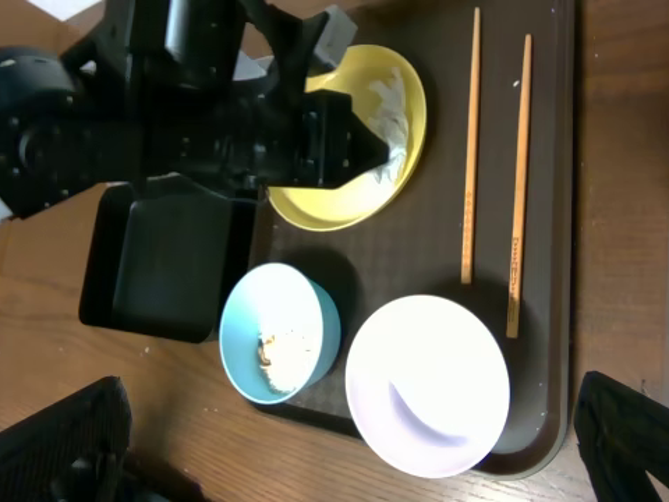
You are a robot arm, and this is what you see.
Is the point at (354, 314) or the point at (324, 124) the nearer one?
The point at (324, 124).
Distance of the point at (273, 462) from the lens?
422 mm.
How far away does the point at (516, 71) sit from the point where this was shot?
355 mm.
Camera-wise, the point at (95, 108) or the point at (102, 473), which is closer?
The point at (102, 473).
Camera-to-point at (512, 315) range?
320 mm.
